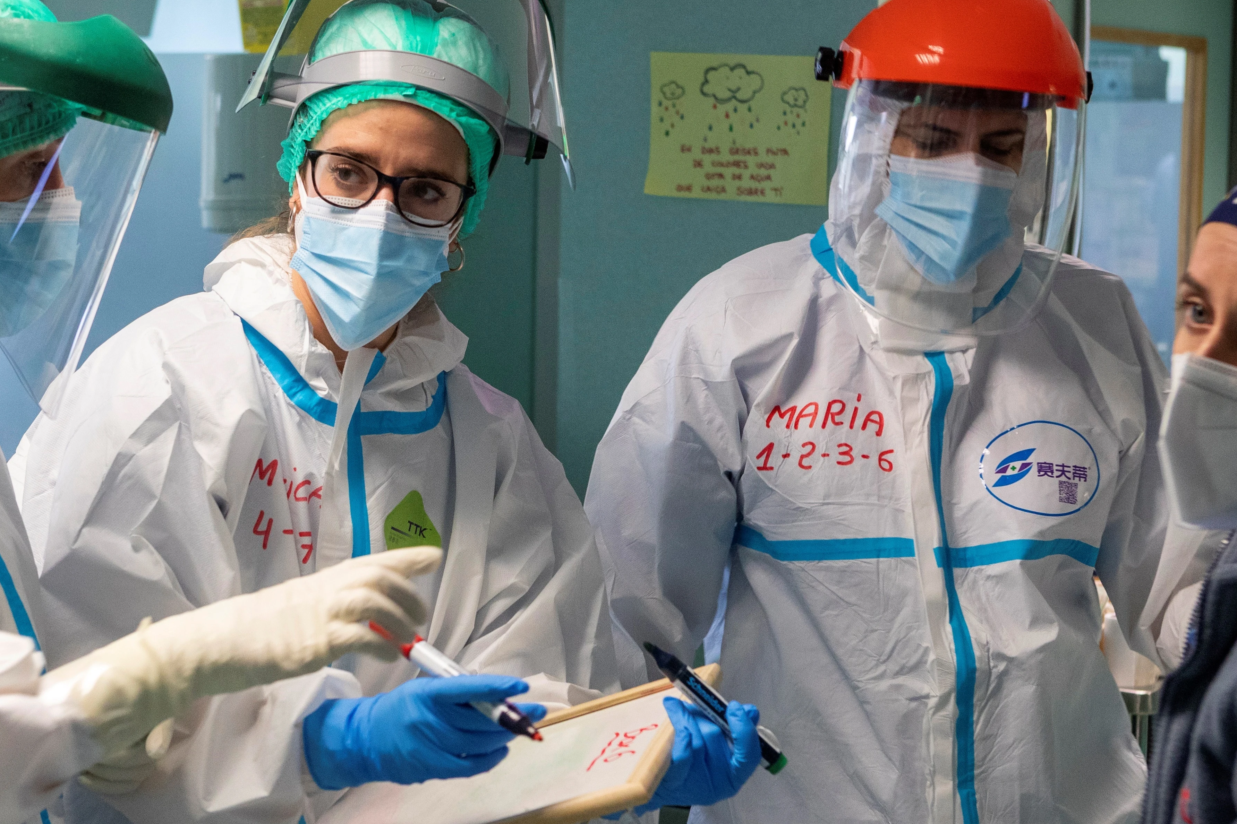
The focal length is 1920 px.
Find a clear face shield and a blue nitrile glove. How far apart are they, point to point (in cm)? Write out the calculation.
Clear face shield: at (10, 196), depth ~ 134.3 cm
Blue nitrile glove: at (411, 733), depth ~ 134.2 cm
Difference across the image ~ 46.9 cm
Depth difference = 134.3 - 134.2 = 0.1 cm
Straight-line distance = sqrt(difference across the image**2 + depth difference**2) = sqrt(46.9**2 + 0.1**2) = 46.9 cm
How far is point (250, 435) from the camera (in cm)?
149.7
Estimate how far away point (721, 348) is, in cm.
170.2
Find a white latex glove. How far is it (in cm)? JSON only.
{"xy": [236, 651], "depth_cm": 123.9}
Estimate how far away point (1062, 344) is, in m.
1.738
